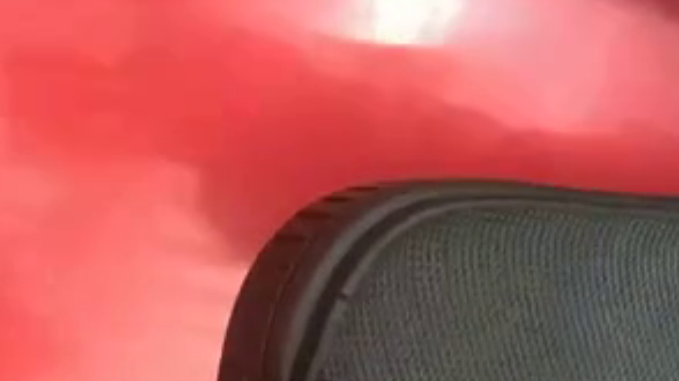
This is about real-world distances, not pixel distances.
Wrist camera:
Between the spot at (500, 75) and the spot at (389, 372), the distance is 8.2cm.
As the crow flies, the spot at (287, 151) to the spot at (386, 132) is 2.5cm.
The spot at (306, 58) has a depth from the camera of 18.1cm.
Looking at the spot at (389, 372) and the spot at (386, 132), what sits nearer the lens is the spot at (389, 372).
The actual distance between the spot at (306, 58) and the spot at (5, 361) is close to 10.9cm.
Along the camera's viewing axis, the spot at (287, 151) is 18.6cm out.
